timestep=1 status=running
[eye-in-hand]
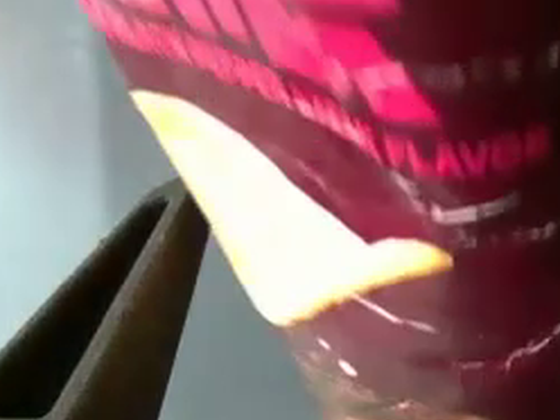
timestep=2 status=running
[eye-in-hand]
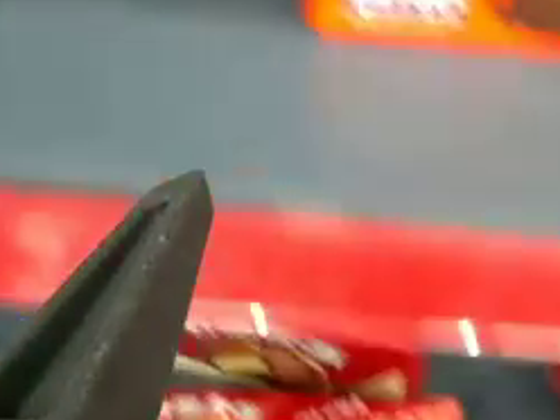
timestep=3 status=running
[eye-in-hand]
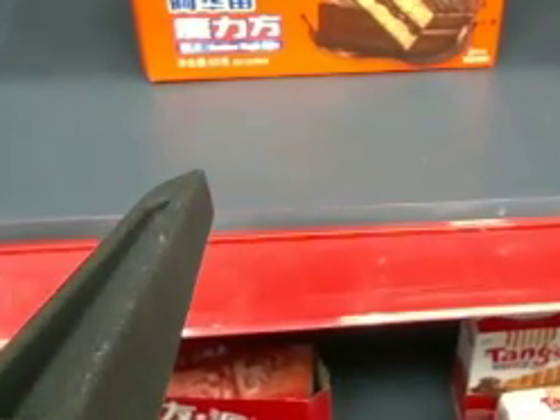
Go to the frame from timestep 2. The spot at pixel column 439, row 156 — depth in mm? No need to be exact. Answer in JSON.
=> {"result_mm": 275}
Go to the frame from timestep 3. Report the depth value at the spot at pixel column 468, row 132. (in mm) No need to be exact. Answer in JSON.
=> {"result_mm": 329}
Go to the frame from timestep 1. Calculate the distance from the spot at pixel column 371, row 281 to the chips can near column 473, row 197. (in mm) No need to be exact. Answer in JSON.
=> {"result_mm": 17}
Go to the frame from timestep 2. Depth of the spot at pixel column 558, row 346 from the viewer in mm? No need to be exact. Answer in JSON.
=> {"result_mm": 272}
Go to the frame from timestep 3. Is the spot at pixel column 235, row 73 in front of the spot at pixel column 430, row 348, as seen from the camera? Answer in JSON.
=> {"result": true}
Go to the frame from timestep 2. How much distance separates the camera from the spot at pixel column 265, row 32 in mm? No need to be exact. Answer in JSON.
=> {"result_mm": 328}
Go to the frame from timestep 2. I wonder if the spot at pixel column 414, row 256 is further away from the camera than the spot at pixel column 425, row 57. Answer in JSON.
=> {"result": false}
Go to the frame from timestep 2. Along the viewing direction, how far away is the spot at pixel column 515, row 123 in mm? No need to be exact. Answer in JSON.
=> {"result_mm": 287}
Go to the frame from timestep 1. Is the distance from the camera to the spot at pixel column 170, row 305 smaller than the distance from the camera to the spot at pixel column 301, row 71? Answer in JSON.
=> {"result": false}
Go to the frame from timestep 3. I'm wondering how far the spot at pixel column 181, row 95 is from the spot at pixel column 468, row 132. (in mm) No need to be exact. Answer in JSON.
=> {"result_mm": 135}
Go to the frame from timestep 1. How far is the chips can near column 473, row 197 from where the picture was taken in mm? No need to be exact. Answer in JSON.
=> {"result_mm": 65}
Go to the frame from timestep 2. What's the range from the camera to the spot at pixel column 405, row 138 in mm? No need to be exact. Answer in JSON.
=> {"result_mm": 282}
